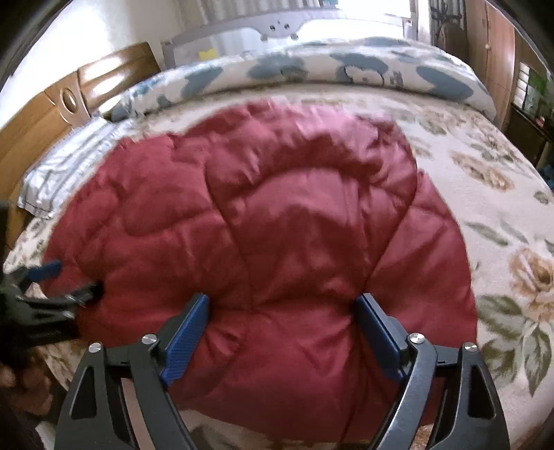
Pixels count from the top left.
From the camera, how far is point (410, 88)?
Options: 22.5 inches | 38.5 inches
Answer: 22.5 inches
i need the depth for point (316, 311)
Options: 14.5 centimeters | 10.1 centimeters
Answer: 10.1 centimeters
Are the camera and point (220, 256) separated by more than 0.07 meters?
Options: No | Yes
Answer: Yes
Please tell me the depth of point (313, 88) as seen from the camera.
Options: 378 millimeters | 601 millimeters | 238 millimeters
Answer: 601 millimeters
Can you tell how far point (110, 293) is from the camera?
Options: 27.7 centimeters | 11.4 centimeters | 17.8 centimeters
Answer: 11.4 centimeters
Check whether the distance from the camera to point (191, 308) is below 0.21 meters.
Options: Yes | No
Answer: Yes
